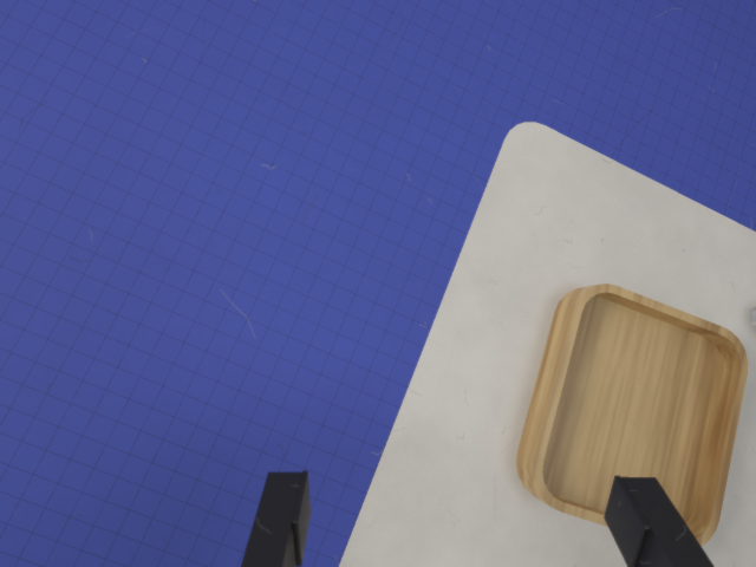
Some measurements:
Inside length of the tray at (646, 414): 95 millimeters
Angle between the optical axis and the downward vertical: 12 degrees
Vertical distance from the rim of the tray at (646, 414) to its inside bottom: 12 millimeters
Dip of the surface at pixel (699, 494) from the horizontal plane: 89 degrees
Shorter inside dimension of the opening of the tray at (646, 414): 85 millimeters
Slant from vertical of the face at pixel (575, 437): 90 degrees
